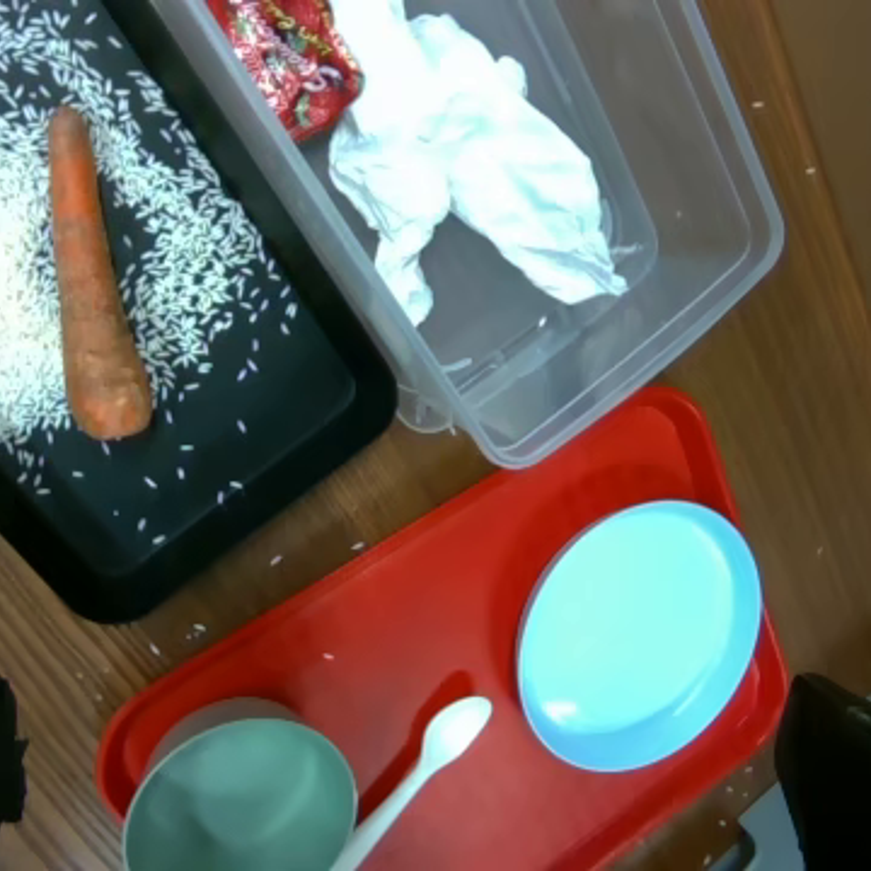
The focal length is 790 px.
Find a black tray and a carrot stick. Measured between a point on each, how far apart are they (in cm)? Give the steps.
Black tray: at (318, 407), depth ≈ 41.5 cm
Carrot stick: at (107, 400), depth ≈ 34.3 cm
Gap across the image ≈ 8.4 cm
Depth gap = 41.5 - 34.3 = 7.2 cm
Distance = sqrt(gap across the image^2 + depth gap^2) = sqrt(8.4^2 + 7.2^2) = 11.1 cm
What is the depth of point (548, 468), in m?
0.471
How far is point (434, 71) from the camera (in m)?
0.357
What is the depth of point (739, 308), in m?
0.500
